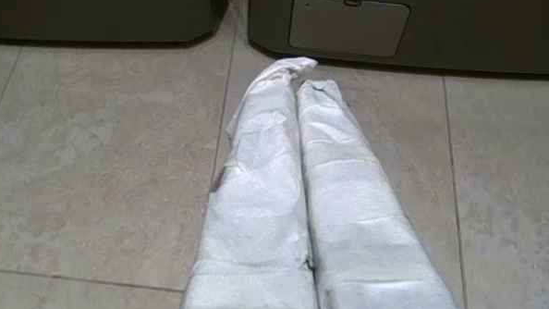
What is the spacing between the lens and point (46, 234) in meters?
0.808

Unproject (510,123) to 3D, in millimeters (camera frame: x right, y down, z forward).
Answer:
(358, -49, 948)

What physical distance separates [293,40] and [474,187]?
0.342 meters

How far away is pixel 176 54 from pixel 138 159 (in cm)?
20.4

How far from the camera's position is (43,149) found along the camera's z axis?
87.5cm

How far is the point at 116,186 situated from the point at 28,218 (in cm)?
12.7

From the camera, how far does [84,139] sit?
0.888 metres

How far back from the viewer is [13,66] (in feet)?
3.111

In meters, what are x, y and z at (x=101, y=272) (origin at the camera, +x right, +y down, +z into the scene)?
(-0.228, 0.153, 0.787)

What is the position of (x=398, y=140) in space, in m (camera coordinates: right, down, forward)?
(0.183, -0.023, 0.919)

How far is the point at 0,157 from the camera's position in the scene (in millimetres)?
864

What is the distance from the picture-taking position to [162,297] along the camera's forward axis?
77.5cm

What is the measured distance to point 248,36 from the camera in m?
1.004

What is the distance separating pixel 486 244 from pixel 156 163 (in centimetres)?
46.9

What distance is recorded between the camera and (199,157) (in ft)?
2.894

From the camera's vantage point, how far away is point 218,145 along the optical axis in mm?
895
